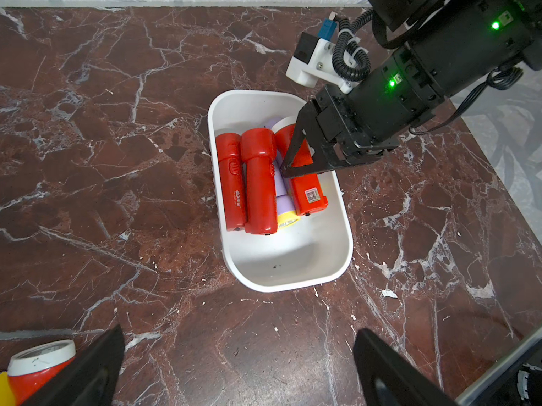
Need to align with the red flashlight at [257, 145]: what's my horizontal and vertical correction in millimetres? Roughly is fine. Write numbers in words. right: twenty-three millimetres, up: seventeen millimetres
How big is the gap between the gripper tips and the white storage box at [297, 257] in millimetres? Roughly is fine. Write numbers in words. two hundred fifty-eight millimetres
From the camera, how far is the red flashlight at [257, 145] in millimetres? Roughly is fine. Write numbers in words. two hundred ninety-three millimetres
